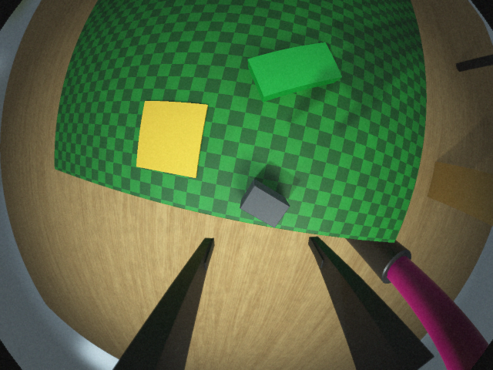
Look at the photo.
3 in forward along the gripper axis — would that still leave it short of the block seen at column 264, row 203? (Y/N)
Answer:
Y
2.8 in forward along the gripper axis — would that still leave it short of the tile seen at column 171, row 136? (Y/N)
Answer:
Y
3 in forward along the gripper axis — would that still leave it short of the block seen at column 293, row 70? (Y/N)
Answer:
Y
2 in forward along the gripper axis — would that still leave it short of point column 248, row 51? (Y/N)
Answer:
Y
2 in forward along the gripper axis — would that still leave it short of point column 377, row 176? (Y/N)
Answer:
Y
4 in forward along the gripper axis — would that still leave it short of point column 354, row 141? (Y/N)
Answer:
Y
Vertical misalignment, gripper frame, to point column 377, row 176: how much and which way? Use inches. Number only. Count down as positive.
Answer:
-0.7
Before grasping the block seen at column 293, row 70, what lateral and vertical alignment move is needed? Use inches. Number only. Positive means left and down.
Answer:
-1.8, -6.2
